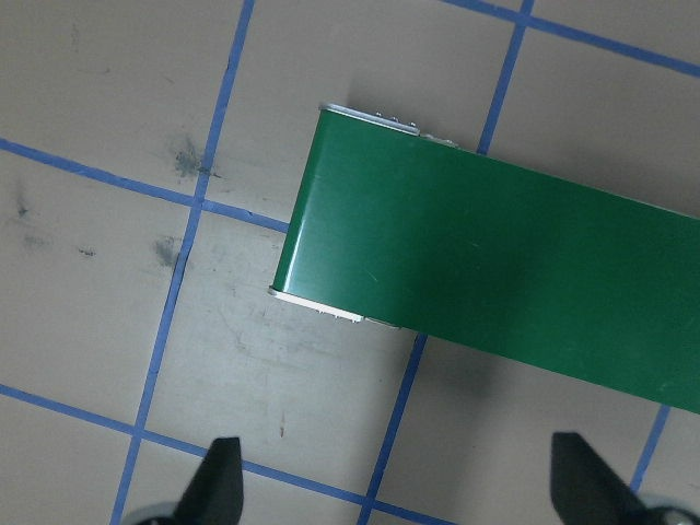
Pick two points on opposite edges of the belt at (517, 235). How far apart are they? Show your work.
True size ≈ 14.7 cm
Edges: (484, 350), (536, 172)
Size in pixels = sqrt((536 - 484)^2 + (350 - 172)^2) = 185 px
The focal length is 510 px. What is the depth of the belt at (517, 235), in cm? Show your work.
Distance from the camera = focal length * true size / size in pixels = 510 * 14.7 / 185 = 40.5 cm
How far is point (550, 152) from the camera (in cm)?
46.2
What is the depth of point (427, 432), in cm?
49.3
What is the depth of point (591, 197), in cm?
39.5
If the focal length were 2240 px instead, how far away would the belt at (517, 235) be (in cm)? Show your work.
Distance from the camera = focal length * true size / size in pixels = 2240 * 14.7 / 185 = 178.0 cm
